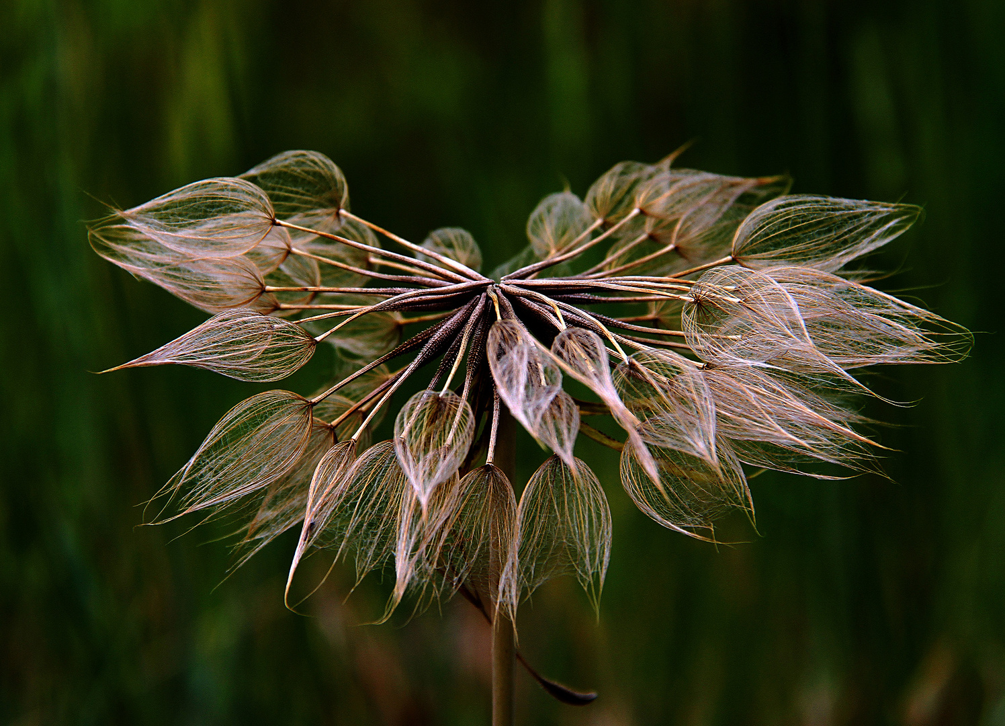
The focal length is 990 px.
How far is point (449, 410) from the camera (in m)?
0.074
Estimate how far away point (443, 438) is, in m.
0.073
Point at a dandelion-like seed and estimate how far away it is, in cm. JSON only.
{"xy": [579, 308], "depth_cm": 8.5}
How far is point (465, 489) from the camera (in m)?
0.074
